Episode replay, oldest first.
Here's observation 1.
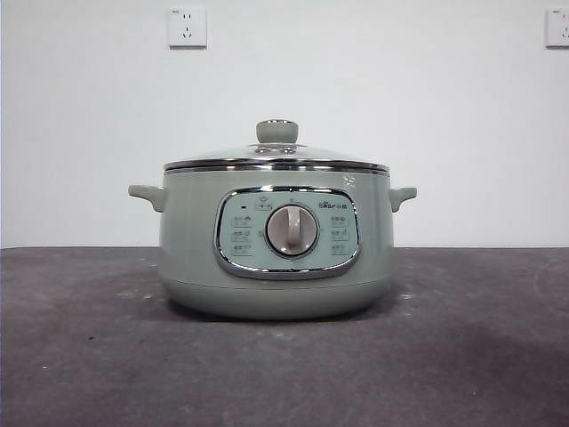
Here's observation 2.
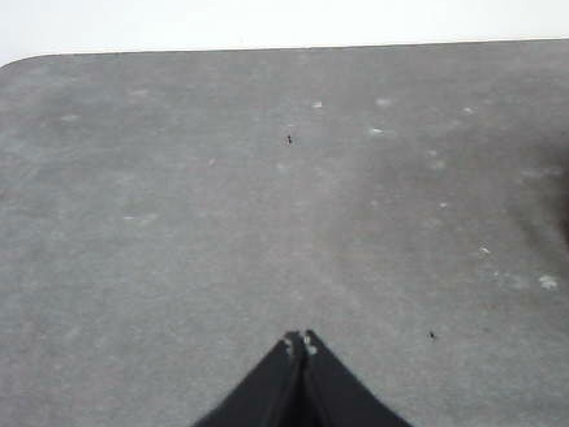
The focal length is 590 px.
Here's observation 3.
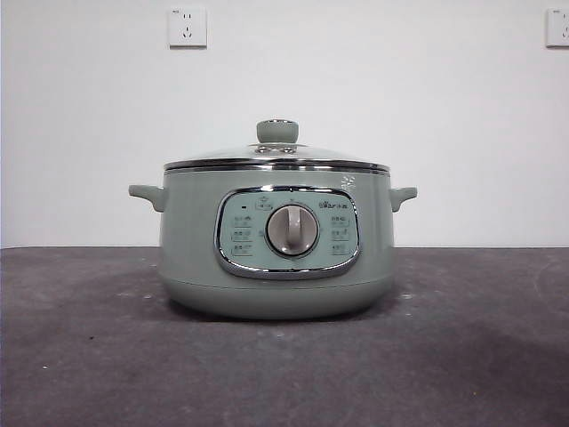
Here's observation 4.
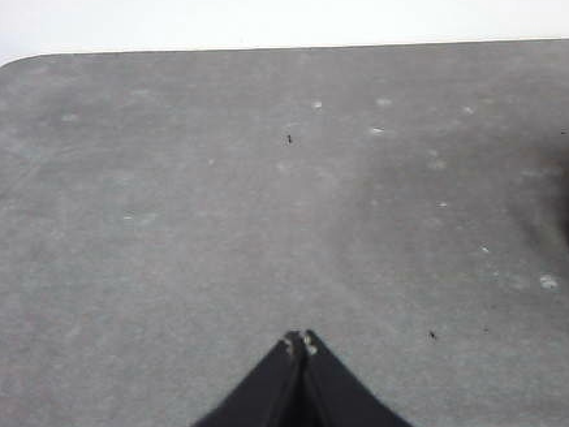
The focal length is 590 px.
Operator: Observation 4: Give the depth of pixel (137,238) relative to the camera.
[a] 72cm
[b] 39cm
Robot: [b] 39cm
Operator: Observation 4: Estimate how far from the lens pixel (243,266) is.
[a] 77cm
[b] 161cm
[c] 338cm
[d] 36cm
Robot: [d] 36cm
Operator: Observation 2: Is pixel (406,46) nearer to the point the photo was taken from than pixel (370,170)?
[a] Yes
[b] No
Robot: [b] No
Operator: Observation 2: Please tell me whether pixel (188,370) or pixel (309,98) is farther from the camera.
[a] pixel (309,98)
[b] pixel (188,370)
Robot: [a] pixel (309,98)
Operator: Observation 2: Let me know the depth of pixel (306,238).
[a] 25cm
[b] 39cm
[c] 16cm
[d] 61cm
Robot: [b] 39cm
